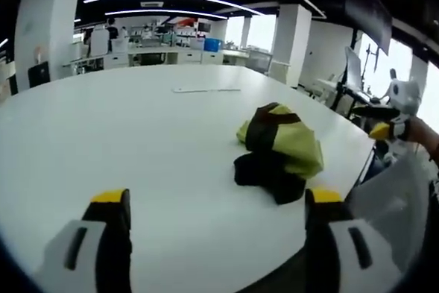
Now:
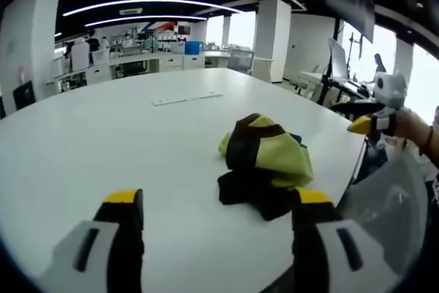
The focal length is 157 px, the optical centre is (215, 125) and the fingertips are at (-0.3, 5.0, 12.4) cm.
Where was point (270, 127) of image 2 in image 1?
[288, 115]
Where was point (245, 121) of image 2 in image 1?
[265, 109]
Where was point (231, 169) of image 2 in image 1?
[250, 151]
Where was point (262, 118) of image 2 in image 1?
[281, 107]
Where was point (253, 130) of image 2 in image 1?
[272, 117]
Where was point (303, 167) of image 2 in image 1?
[316, 155]
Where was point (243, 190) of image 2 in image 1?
[257, 173]
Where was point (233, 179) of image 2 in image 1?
[249, 162]
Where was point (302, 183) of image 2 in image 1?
[313, 171]
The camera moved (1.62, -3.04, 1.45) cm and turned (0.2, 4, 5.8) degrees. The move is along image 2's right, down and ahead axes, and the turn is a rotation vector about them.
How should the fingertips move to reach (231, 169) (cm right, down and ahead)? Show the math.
Same point in image 1: (250, 151)
Lens distortion: small
With the camera's turn undone = (250, 151) rotated by (-0.2, -4, -5.8) degrees = (241, 148)
Parallax in y = 148 − 169 = -21 px
Pixels from centre = 148 − 125 = 23 px
Depth = (focal length × move down − pixels from centre × move ahead) ÷ parallax = (157 × (-3.04) − 23 × 1.45) ÷ (-21) = (-477.28 − 33.35) ÷ (-21) = -510.63 ÷ (-21) = 24.3 cm
Right of the camera ≈ 2.5 cm
Down from the camera ≈ 7.1 cm
From the fingertips = (right, down, depth) − fingertips = (2.5, 7.1, 24.3) − (-0.3, 5.0, 12.4) = (2.8, 2.1, 11.9) cm
Between the fingers? no
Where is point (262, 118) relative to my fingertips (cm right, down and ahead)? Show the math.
Same point in image 1: (281, 107)
Lens distortion: too large to triangulate
Depth ≈ 24.9 cm
Right of the camera ≈ 7.6 cm
Down from the camera ≈ -1.0 cm
From the fingertips = (right, down, depth) − fingertips = (7.6, -1.0, 24.9) − (-0.3, 5.0, 12.4) = (7.9, -6.0, 12.5) cm
Between the fingers? no
